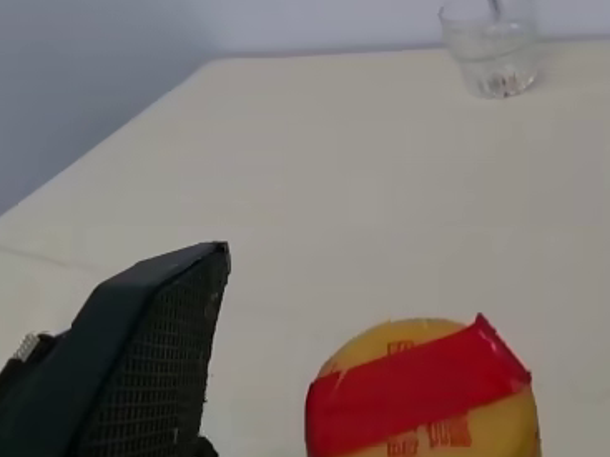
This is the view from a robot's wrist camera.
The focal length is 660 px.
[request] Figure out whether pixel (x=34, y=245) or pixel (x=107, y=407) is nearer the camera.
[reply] pixel (x=107, y=407)
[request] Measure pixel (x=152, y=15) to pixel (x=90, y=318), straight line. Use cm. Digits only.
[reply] 90.2
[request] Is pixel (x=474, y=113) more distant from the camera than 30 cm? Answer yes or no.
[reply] Yes
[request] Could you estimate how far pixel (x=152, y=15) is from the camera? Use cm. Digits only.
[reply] 90.6
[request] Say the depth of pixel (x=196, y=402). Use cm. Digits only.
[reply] 8.6
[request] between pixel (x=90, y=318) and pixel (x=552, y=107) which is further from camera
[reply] pixel (x=552, y=107)
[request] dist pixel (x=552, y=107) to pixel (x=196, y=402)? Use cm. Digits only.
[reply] 49.5
